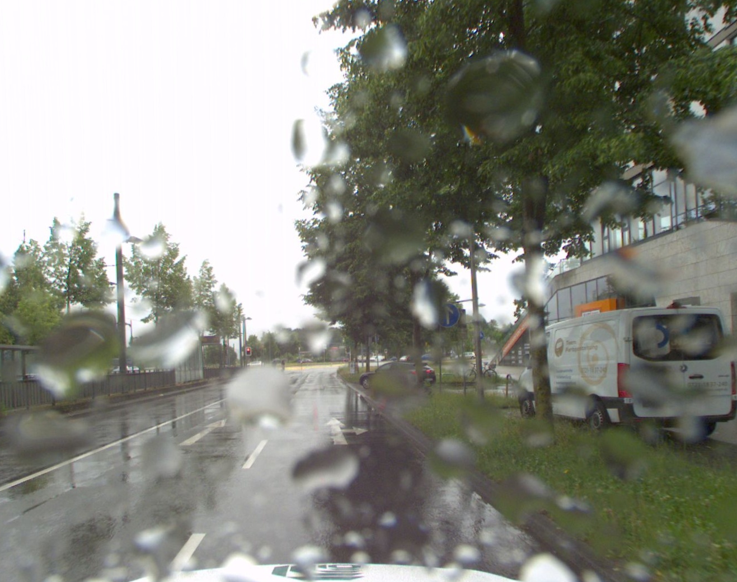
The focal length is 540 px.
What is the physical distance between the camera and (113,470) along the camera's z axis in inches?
837

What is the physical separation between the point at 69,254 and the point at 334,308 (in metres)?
23.7

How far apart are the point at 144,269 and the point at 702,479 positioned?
2635cm

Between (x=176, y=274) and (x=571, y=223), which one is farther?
(x=176, y=274)

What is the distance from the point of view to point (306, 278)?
120ft

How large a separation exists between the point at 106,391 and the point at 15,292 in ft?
143

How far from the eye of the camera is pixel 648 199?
785cm

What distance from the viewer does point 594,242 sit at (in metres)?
10.7

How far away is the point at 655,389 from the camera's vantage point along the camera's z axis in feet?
31.1

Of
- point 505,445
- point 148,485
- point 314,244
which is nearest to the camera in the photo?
point 148,485

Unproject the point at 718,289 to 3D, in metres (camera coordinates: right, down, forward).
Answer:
(14.00, 0.11, 24.03)

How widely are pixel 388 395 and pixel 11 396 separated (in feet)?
40.5

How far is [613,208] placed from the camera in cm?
753

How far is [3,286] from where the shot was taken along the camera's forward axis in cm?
5357

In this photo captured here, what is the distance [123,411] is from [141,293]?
9.69 meters

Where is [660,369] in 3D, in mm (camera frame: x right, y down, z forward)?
(4761, 1340, 9541)

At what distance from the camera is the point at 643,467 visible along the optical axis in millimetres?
6367

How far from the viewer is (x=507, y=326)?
1338 centimetres

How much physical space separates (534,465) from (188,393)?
24.8 metres

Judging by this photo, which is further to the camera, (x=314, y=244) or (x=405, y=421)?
(x=314, y=244)

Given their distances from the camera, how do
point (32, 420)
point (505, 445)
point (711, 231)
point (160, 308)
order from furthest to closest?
1. point (160, 308)
2. point (711, 231)
3. point (32, 420)
4. point (505, 445)

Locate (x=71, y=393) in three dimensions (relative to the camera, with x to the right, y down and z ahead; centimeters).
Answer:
(-939, 317, 1587)

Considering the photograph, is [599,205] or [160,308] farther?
[160,308]
